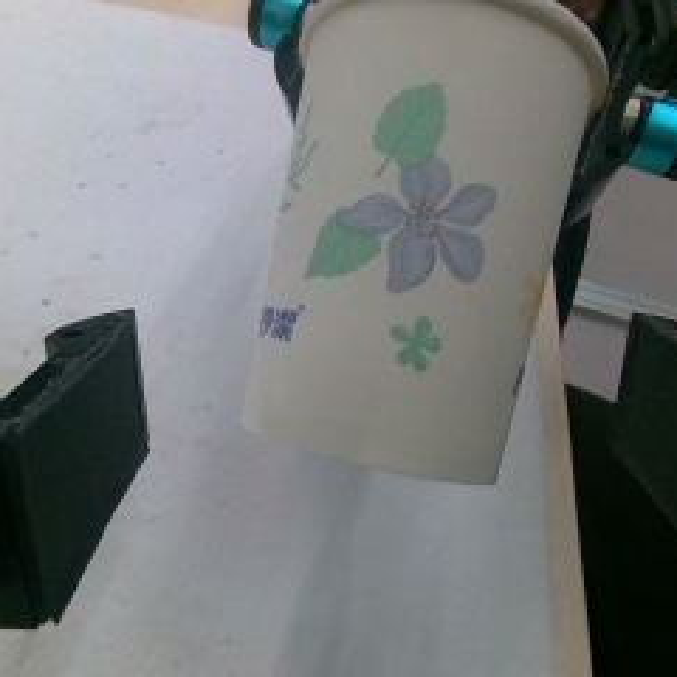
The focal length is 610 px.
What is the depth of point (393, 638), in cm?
17.2
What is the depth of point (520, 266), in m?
0.11
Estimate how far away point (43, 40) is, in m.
0.40
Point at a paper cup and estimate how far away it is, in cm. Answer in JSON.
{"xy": [455, 86], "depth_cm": 9.9}
